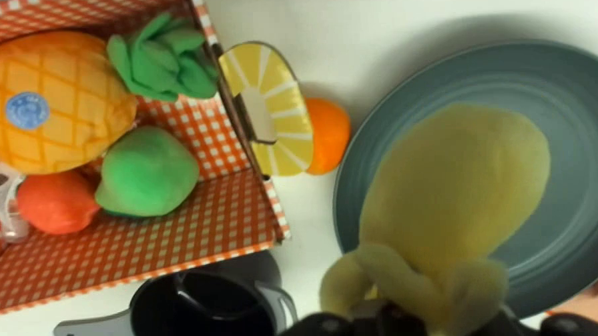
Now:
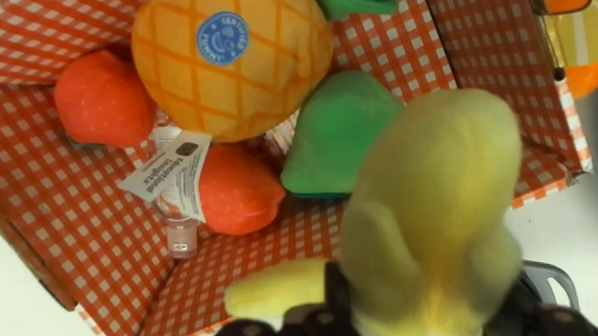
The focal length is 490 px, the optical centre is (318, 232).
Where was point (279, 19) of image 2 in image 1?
[77, 99]
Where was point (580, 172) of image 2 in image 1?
[282, 238]
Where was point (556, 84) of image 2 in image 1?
[264, 183]
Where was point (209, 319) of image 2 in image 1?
[18, 300]
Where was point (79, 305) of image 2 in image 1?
out of view
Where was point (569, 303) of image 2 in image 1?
[295, 315]
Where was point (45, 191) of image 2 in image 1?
out of view
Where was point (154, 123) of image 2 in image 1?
out of view
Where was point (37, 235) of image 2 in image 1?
out of view
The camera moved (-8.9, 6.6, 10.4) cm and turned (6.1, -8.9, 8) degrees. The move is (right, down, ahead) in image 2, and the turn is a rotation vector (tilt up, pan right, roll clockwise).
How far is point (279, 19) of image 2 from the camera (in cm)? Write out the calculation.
Same point in image 1: (77, 99)
Lens distortion: small
Without the rotation = (77, 99) rotated by (-6.1, 8.9, -8) degrees = (158, 187)
Disparity in y = 187 - 19 = 168 px
Pixels from centre = 187 - 232 = -45 px
Depth = (focal length × move down - pixels from centre × move ahead) / disparity = (490 × 6.6 - (-45) × 10.4) / 168 = (3234 - (-468)) / 168 = 3702 / 168 = 22.0 cm
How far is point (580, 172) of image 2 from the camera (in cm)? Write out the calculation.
Same point in image 1: (282, 238)
Lens distortion: small
Without the rotation = (282, 238) rotated by (-6.1, 8.9, -8) degrees = (363, 290)
Disparity in x = 363 - 580 = -217 px
Pixels from centre = 363 - 318 = 45 px
Depth = (focal length × move right - pixels from centre × move ahead) / disparity = (490 × (-8.9) - 45 × 10.4) / (-217) = (-4361 - 468) / (-217) = -4829 / (-217) = 22.3 cm
